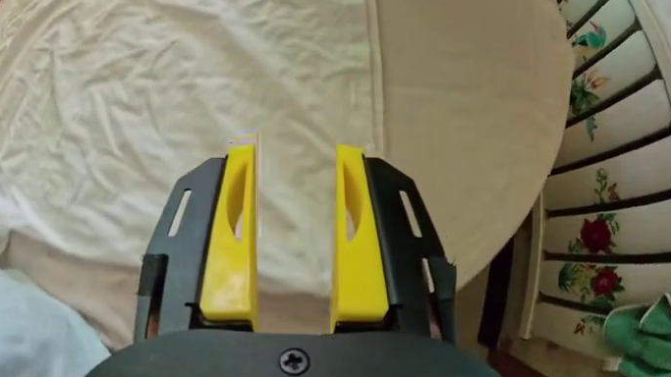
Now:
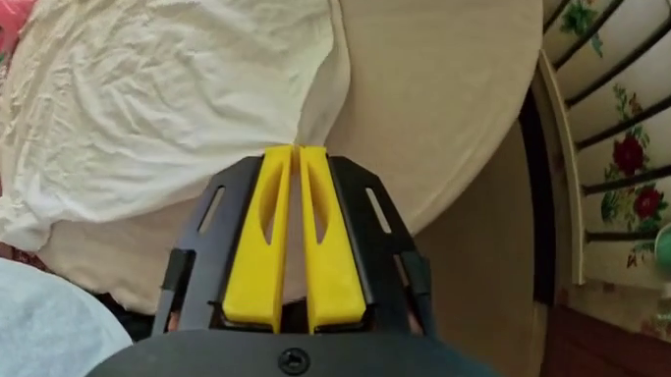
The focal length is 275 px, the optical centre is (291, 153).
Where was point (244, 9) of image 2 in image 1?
[271, 38]
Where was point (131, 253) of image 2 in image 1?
[99, 296]
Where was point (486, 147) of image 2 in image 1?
[494, 251]
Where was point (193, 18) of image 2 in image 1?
[208, 32]
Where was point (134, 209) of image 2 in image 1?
[107, 249]
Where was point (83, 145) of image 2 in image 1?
[51, 151]
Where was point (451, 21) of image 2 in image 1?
[488, 111]
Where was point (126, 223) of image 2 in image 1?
[96, 261]
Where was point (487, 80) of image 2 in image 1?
[509, 183]
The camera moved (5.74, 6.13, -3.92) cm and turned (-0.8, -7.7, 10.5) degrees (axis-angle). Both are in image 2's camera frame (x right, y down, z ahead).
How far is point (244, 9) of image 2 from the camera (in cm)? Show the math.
Same point in image 1: (271, 38)
Lens distortion: too large to triangulate
Estimated depth ≈ 33.8 cm
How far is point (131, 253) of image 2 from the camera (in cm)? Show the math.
Same point in image 1: (99, 296)
Lens distortion: too large to triangulate
Estimated depth ≈ 30.4 cm
